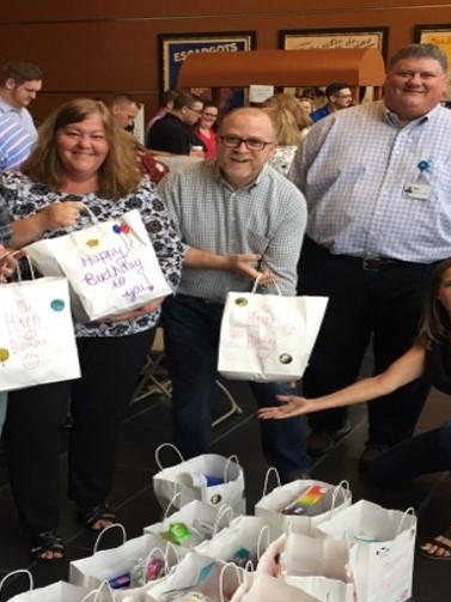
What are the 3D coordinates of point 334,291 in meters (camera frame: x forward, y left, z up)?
(3.27, -0.41, 0.04)

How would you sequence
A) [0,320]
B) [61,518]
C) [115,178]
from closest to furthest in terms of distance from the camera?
[0,320]
[115,178]
[61,518]

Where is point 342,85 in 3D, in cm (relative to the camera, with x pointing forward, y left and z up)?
(663, -90, 165)

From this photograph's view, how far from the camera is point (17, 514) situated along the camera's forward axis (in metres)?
2.94

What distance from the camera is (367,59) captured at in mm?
6744

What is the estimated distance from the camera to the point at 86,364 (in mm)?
2593

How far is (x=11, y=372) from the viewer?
2.12 metres

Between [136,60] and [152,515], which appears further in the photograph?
[136,60]

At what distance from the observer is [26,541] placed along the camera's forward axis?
278cm

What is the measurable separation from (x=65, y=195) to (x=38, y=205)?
0.08 m

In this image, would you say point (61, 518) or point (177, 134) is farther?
point (177, 134)

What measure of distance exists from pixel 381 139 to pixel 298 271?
0.64m

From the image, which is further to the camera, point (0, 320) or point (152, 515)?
point (152, 515)

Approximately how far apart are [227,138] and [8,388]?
1.03 meters

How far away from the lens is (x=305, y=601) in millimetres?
2011

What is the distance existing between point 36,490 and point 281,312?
93 cm

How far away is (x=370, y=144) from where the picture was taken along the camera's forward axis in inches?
124

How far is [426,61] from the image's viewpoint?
3001 mm

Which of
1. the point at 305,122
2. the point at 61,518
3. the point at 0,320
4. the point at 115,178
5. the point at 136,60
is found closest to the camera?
the point at 0,320

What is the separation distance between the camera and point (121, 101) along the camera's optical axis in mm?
7506

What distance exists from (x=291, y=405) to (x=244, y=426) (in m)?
1.11

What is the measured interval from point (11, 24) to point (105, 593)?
33.3 feet

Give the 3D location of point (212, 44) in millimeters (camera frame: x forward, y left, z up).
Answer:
(10025, 156, 2983)
